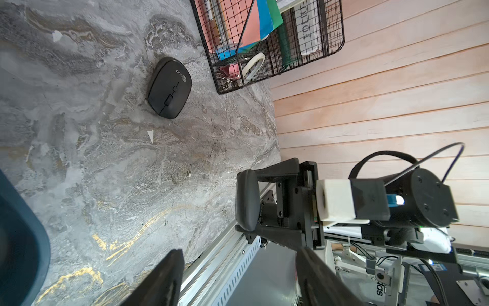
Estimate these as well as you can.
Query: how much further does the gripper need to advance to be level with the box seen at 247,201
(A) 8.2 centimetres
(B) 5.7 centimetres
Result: (B)
